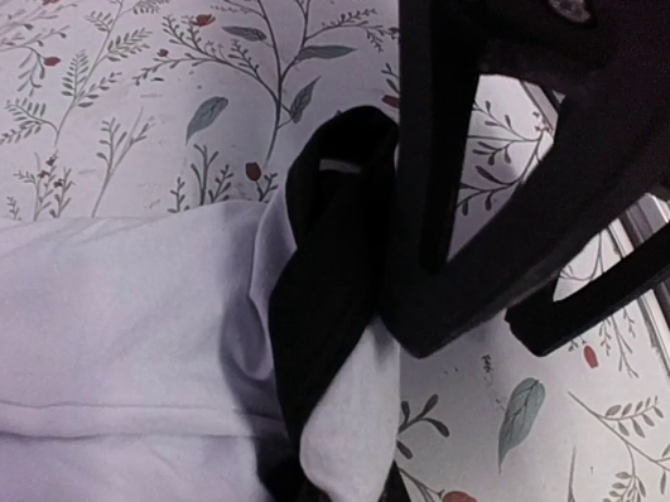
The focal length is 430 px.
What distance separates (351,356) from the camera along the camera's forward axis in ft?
0.266

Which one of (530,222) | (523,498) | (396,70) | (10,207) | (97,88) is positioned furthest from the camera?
(396,70)

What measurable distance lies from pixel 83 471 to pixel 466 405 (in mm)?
104

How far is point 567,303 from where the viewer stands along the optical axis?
107 mm

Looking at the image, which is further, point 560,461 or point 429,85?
point 560,461

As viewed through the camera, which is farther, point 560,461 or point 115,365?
point 560,461

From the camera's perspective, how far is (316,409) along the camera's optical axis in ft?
0.251

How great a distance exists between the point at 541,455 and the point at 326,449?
80mm

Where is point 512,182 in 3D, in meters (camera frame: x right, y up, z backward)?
(0.072, 0.028, -0.163)

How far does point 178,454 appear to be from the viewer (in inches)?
3.36

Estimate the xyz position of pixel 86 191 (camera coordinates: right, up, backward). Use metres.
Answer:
(-0.089, 0.022, -0.136)

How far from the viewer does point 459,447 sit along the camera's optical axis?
111mm

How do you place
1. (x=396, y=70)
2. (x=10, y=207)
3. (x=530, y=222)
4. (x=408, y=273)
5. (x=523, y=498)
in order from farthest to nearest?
(x=396, y=70) → (x=10, y=207) → (x=523, y=498) → (x=408, y=273) → (x=530, y=222)

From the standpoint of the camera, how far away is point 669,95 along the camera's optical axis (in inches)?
1.38

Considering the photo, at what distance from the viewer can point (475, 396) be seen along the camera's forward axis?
0.119 m

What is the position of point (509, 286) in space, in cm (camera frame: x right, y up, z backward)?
(2.5, -0.5, -5.9)

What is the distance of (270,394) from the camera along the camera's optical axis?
0.099m

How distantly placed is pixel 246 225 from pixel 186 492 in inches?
2.96

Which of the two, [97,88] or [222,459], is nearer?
[222,459]

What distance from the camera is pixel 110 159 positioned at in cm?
14.3

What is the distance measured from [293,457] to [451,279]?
0.192ft

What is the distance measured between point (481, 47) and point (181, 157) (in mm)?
113

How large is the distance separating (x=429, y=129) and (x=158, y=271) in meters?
0.077
